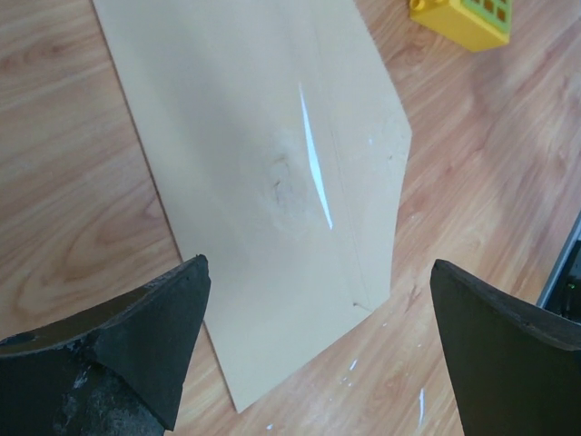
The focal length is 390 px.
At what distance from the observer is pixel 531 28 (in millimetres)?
409

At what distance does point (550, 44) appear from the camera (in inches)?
17.55

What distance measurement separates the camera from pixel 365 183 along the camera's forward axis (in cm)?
25.4

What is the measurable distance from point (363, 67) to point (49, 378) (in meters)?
0.234

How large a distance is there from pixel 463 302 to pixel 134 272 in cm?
13.1

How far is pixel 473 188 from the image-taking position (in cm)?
34.9

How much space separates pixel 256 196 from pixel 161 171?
1.97 inches

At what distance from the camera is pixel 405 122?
0.873 feet

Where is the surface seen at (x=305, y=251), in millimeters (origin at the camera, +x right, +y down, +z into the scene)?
(9, 19, 227)

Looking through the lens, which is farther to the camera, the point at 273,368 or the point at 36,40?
the point at 273,368

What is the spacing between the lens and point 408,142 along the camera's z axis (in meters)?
0.269

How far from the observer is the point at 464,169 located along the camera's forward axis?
0.337m

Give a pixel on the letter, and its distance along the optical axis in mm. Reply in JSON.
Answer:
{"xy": [316, 168], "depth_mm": 228}

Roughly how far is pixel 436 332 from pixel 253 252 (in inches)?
8.01

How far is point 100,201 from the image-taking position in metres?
0.161

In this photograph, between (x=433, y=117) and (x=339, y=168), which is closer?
(x=339, y=168)

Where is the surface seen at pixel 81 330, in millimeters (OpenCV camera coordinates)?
(-42, 23, 83)

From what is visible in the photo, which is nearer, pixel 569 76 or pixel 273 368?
pixel 273 368

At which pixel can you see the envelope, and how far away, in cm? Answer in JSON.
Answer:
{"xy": [268, 182], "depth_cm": 20.9}
